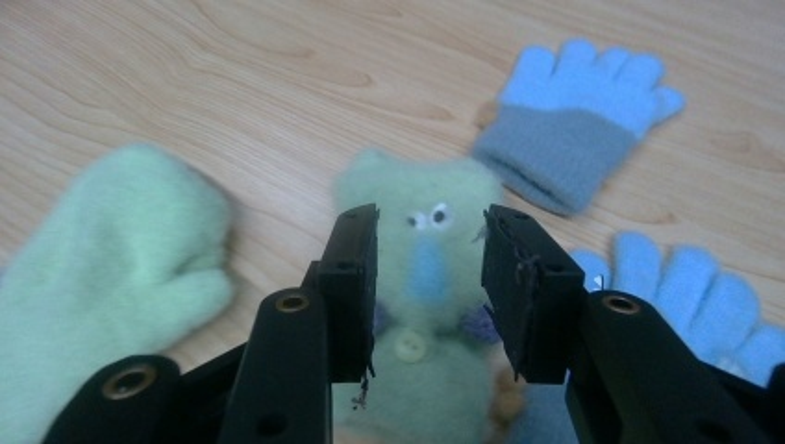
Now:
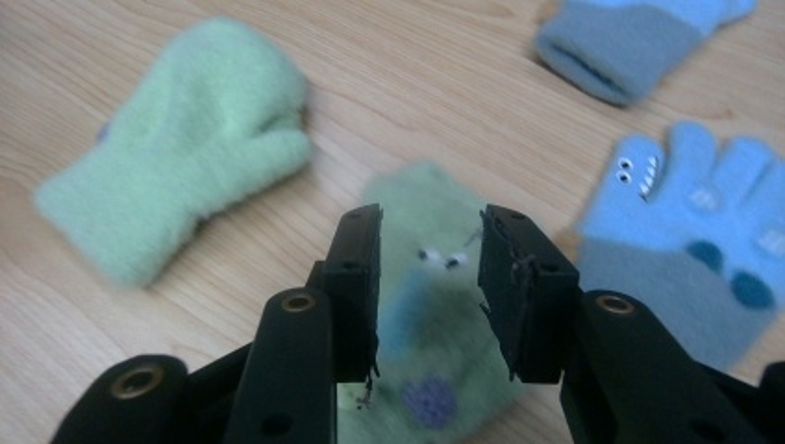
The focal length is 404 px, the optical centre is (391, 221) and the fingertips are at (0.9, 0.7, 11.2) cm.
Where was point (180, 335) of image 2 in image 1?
out of view
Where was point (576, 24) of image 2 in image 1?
[512, 135]
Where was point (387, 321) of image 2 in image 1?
out of view
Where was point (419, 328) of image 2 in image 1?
out of view
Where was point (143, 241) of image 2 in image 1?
[23, 427]
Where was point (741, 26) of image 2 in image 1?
[674, 124]
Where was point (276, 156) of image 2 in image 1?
[190, 305]
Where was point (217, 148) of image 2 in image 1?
[123, 300]
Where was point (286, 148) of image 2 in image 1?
[201, 296]
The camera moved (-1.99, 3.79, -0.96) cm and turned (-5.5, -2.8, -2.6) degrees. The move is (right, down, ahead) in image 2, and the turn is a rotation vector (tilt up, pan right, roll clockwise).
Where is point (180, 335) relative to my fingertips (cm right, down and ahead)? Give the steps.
In image 1: out of view, so can't triangulate
Depth ≈ 14.5 cm
Right of the camera = (x - centre x) * depth / focal length = (180 - 391) * 14.5 / 404 = -7.6 cm
Down from the camera = (y - centre y) * depth / focal length = (335 - 221) * 14.5 / 404 = 4.1 cm
Offset = (right, down, depth) - fingertips = (-7.6, 4.1, 14.5) - (0.9, 0.7, 11.2) = (-8.5, 3.4, 3.3) cm
Is that point where the fingertips would close? no
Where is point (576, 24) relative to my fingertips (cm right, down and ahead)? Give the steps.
In image 1: (512, 135)
Lens distortion: small
With the camera's turn undone = (512, 135) rotated by (5.5, 2.8, 2.6) degrees = (542, 98)
Disparity in y = 98 - 24 = 74 px
Pixels from centre = 98 - 221 = -123 px
Depth = (focal length * move down - pixels from centre * move ahead) / disparity = (404 * 3.79 - (-123) * (-0.96)) / 74 = (1531.16 - 118.08) / 74 = 1413.08 / 74 = 19.1 cm
Right of the camera = (x - centre x) * depth / focal length = (576 - 391) * 19.1 / 404 = 8.7 cm
Down from the camera = (y - centre y) * depth / focal length = (24 - 221) * 19.1 / 404 = -9.3 cm
Offset = (right, down, depth) - fingertips = (8.7, -9.3, 19.1) - (0.9, 0.7, 11.2) = (7.8, -10.0, 7.9) cm
Is that point where the fingertips would close? no
